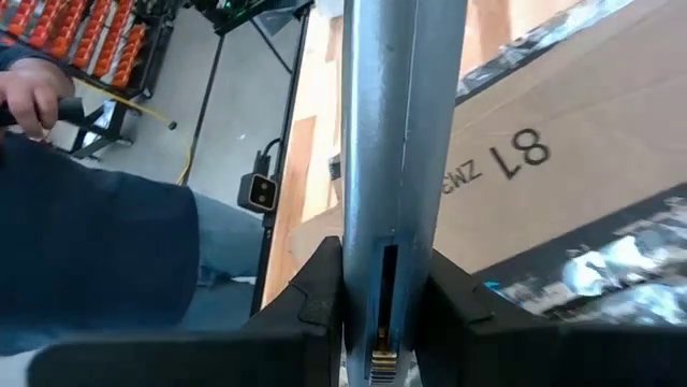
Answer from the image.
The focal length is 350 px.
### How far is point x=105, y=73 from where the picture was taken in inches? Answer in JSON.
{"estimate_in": 119.1}

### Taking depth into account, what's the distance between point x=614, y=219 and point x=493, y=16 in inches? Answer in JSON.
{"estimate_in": 11.7}

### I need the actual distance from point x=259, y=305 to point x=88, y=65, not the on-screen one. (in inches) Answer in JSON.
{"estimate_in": 136.2}

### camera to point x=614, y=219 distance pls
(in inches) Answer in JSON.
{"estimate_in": 7.5}

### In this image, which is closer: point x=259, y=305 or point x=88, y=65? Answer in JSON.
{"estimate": "point x=259, y=305"}

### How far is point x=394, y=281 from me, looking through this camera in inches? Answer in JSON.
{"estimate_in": 2.9}

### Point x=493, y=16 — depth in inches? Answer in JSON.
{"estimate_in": 15.5}

